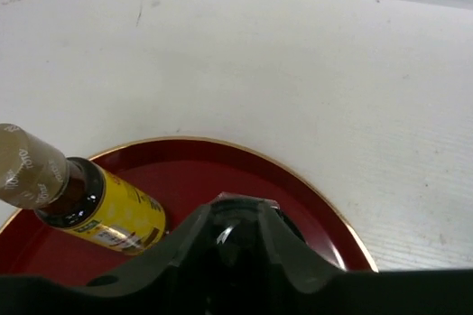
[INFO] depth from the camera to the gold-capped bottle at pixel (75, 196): 16.4 centimeters
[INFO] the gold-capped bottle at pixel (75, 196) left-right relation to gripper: left
